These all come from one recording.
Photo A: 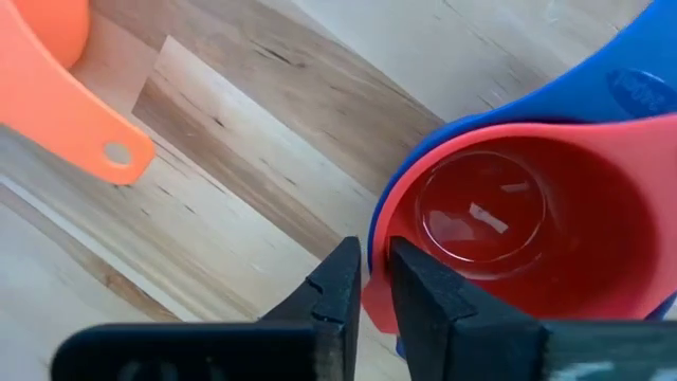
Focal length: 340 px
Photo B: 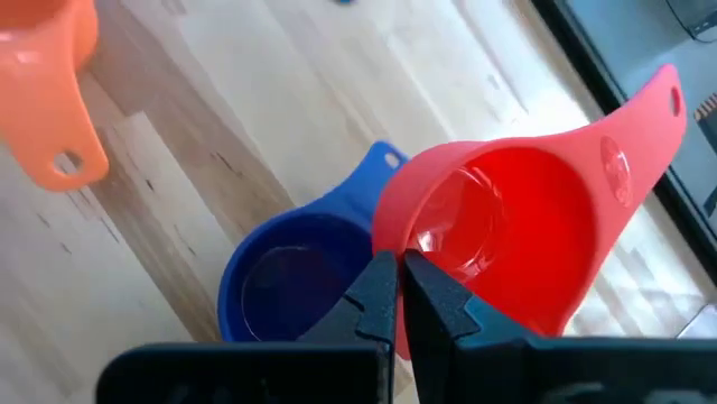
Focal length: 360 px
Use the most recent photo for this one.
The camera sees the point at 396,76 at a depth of 28 centimeters.
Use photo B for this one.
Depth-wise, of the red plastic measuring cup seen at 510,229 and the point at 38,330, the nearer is the red plastic measuring cup seen at 510,229.
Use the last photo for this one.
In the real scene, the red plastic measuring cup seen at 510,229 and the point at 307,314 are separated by 13 centimeters, point to point.
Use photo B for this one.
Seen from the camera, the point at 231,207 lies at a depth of 22 centimeters.
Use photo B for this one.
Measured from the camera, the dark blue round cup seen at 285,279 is 22 centimeters away.
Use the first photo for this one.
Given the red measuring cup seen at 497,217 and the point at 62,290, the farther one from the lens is the point at 62,290.
